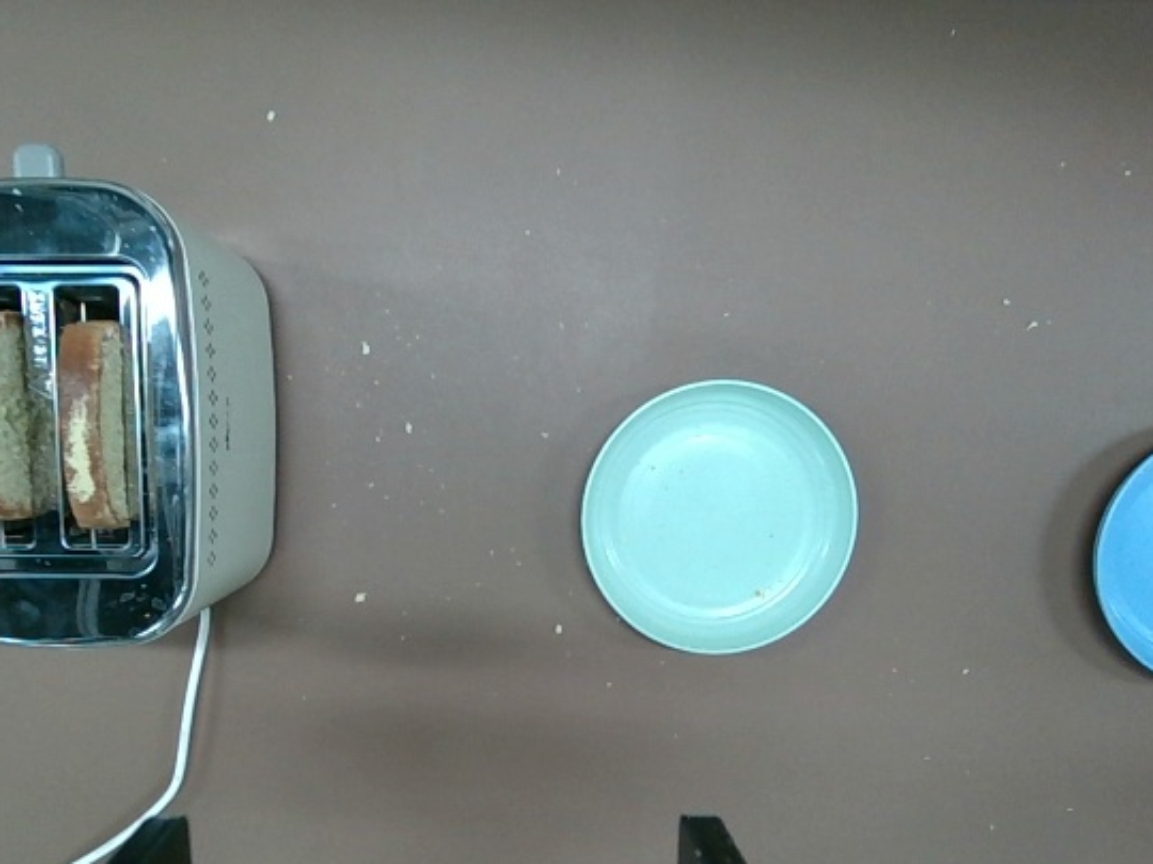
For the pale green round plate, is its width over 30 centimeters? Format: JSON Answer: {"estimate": false}
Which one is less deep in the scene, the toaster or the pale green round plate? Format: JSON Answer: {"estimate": "toaster"}
